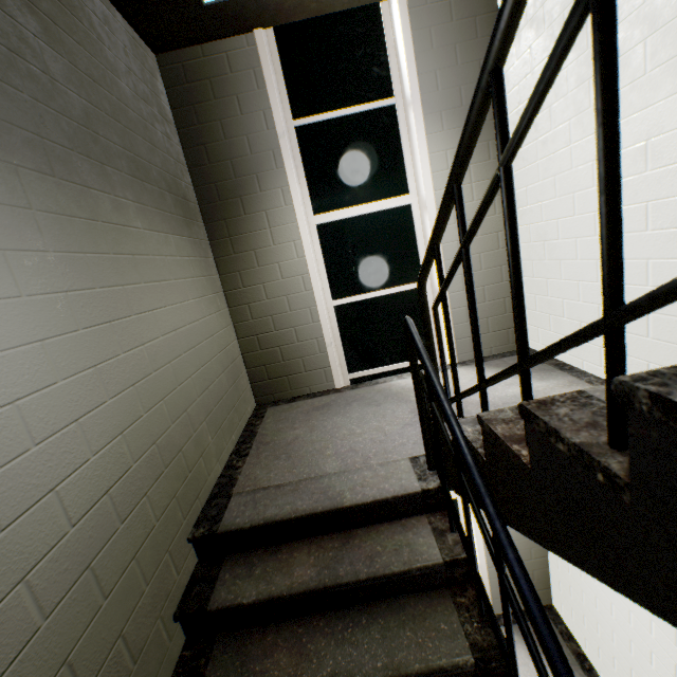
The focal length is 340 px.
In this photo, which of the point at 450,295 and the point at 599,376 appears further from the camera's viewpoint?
the point at 450,295

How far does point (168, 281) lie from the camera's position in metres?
2.33

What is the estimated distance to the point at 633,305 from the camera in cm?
51

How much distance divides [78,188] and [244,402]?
221 centimetres

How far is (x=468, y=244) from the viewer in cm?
109

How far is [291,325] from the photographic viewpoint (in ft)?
11.5

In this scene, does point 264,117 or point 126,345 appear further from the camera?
point 264,117

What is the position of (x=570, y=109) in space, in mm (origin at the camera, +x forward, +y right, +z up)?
(2395, 1642, 1620)

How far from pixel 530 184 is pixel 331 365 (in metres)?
2.50

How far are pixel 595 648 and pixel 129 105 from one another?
21.5 feet

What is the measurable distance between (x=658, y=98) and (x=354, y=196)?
2241mm

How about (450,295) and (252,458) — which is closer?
(252,458)

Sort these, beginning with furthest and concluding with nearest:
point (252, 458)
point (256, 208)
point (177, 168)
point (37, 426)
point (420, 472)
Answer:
point (256, 208) → point (177, 168) → point (252, 458) → point (420, 472) → point (37, 426)

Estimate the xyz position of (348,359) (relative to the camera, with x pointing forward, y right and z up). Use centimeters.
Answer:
(380, 11, -23)

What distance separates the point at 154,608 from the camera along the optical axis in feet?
5.07

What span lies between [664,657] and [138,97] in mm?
5803

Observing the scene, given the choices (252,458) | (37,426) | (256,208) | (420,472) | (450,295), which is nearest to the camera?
(37,426)

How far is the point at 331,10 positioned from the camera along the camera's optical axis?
113 inches

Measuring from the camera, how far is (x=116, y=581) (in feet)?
4.49

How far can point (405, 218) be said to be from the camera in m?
3.48

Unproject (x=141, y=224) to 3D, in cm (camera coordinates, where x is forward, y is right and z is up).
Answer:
(213, -124, 72)

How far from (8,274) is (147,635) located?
5.15ft

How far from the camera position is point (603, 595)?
3.24 metres
